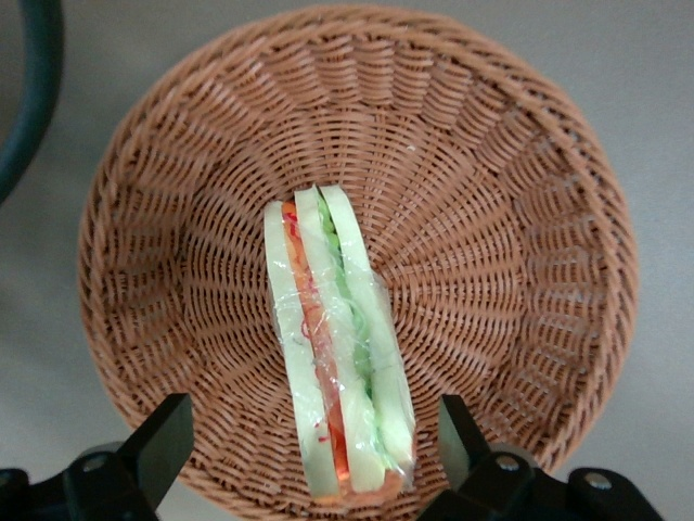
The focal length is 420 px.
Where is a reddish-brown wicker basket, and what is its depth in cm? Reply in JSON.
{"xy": [510, 250], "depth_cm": 24.7}
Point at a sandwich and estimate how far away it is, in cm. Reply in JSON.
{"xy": [335, 358], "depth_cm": 17.8}
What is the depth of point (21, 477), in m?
0.10
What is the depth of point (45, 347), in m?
0.30
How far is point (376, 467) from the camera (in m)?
0.16
